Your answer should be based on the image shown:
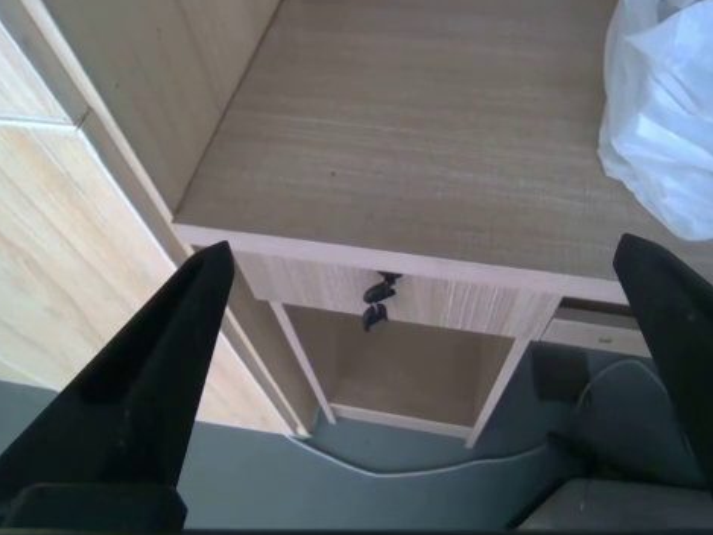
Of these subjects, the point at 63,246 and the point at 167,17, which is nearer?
the point at 167,17

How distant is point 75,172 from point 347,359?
68.8 centimetres

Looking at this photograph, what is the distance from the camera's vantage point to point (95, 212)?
1.262 feet

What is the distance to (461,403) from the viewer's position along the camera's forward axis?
0.908m

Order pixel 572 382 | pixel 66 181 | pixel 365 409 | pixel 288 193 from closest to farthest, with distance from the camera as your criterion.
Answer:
pixel 66 181 < pixel 288 193 < pixel 365 409 < pixel 572 382

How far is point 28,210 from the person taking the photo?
39.8 centimetres

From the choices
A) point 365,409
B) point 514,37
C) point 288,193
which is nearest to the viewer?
point 288,193

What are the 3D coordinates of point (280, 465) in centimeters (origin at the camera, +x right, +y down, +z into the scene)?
(-14.9, 39.4, 98.6)

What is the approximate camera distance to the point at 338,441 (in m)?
1.002

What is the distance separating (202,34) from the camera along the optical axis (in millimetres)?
411

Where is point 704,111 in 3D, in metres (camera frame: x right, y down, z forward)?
(0.223, -0.100, 0.311)

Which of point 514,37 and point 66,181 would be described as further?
point 514,37

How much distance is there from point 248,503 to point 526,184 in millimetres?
834

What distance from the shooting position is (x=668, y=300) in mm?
104

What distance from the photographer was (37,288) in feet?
1.718

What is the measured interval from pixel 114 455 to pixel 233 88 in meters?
0.450

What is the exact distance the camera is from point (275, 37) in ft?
1.667

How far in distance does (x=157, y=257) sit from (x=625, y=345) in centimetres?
44.7

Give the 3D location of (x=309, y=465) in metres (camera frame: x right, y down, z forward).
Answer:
(-0.092, 0.393, 0.982)

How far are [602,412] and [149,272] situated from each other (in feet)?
3.012

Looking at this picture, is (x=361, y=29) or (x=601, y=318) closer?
(x=601, y=318)

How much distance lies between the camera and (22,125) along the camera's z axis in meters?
0.314

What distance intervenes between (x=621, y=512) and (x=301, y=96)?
922 millimetres
